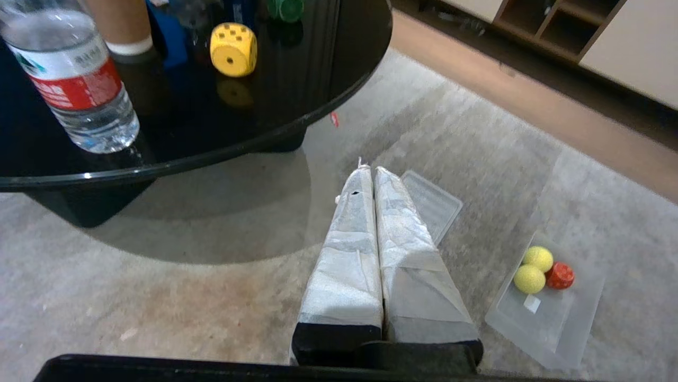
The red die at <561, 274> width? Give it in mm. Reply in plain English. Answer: 58 millimeters
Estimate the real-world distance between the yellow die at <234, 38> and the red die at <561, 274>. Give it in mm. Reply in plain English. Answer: Roughly 849 millimeters in a straight line.
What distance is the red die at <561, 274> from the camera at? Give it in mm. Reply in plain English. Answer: Its depth is about 808 millimeters.
